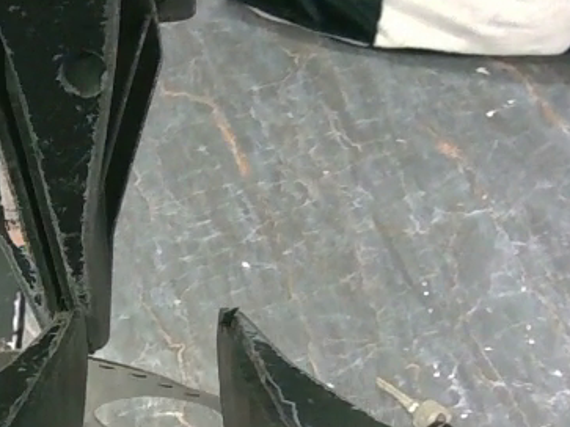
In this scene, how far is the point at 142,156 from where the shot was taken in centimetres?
54.0

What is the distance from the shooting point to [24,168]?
12.4 cm

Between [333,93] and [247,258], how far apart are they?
177 mm

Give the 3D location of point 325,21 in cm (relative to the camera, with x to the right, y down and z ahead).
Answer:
(3.2, -16.7, 61.8)

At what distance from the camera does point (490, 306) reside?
20.44 inches

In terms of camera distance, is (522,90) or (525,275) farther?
(522,90)

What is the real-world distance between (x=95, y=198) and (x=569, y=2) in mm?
533

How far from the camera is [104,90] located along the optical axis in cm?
11.3

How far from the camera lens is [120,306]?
0.471m

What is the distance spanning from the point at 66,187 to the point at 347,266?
1.324 ft

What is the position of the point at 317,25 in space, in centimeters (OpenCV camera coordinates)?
(2.5, -16.5, 62.3)

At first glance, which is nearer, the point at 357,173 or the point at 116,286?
the point at 116,286

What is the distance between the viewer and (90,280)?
0.478 feet

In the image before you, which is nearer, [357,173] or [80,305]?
[80,305]

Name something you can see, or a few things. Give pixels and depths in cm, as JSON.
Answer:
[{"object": "bench", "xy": [517, 215], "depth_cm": 56.4}, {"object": "black-tagged key", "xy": [423, 416], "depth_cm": 46.8}]

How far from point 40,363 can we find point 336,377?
1.267 ft

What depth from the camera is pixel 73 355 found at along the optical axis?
120 millimetres

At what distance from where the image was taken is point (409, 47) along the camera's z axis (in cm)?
63.7
